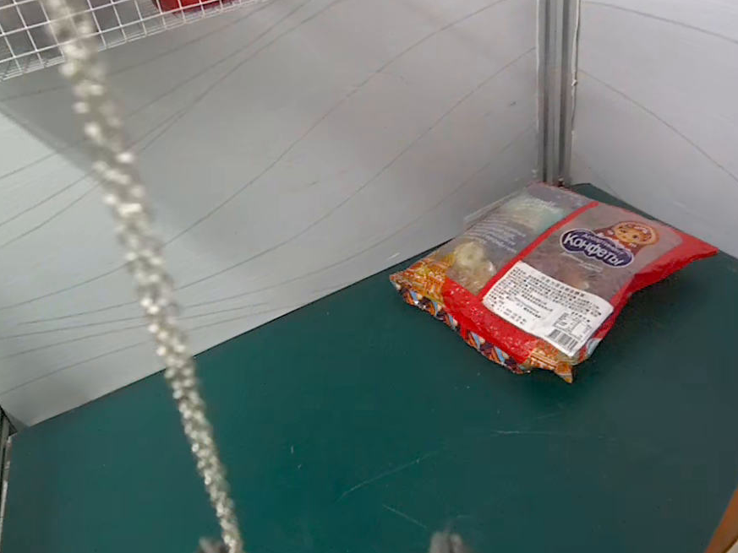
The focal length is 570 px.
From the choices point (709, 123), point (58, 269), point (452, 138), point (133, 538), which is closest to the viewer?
point (133, 538)

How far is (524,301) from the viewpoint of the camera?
0.546 metres

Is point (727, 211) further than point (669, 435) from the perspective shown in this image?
Yes

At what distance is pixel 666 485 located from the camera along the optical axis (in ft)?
1.454

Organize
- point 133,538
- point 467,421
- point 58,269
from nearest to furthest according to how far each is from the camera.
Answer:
point 133,538, point 467,421, point 58,269

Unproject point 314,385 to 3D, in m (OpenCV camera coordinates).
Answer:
(-0.055, 0.098, 0.558)

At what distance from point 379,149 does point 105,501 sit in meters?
0.441

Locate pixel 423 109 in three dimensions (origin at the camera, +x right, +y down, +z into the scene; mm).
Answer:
(62, -184, 670)

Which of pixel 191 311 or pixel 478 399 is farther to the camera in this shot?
pixel 191 311

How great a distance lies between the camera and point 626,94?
677mm

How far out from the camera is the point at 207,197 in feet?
1.933

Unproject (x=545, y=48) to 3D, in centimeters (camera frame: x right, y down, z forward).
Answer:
(21.2, -26.1, 70.8)

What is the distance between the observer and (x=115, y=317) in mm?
599

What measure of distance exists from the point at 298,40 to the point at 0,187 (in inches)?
12.34

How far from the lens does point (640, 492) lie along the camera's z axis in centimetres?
44.0

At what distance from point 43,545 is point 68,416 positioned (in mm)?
136

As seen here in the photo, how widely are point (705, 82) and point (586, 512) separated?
0.412m

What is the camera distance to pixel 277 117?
589 mm

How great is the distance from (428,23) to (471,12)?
2.20 inches

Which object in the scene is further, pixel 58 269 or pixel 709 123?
pixel 709 123

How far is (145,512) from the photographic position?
0.465 meters

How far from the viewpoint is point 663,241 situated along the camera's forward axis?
571 mm

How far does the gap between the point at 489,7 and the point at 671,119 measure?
0.745 ft
